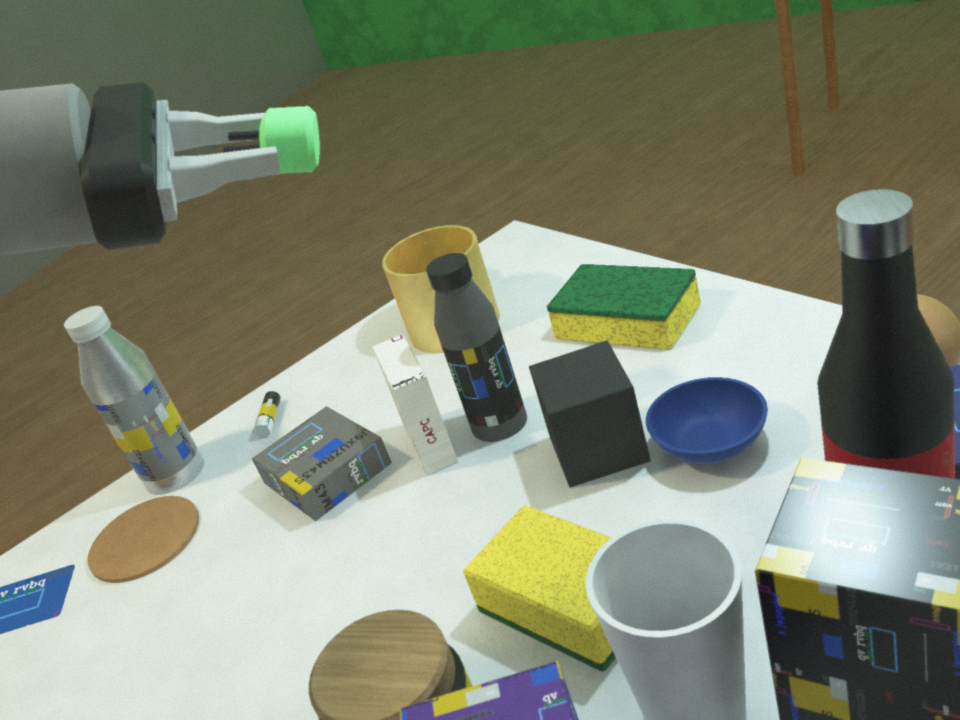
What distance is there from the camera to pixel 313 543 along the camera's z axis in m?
0.692

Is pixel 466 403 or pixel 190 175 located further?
pixel 466 403

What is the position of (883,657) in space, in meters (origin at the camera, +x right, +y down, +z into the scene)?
(0.144, 0.106, 0.347)

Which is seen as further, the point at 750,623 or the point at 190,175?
the point at 750,623

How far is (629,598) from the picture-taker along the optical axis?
48.0 centimetres

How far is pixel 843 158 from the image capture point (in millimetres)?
2334

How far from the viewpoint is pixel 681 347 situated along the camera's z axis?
0.766m

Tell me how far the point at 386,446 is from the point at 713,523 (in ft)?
0.895

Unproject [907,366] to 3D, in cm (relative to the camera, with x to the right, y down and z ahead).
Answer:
(18.9, 0.3, 43.0)

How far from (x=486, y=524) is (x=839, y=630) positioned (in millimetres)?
334

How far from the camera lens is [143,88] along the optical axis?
48.4cm

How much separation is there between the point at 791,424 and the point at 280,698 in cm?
37.5

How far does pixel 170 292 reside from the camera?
2.772m

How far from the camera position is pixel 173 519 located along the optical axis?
2.476ft

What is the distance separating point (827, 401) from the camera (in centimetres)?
45.8

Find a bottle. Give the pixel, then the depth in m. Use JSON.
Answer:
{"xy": [134, 404], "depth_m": 0.748}

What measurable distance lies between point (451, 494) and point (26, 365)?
2284 mm

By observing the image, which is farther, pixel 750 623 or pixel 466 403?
pixel 466 403

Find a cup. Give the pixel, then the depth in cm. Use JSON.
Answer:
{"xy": [673, 595], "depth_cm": 48.7}
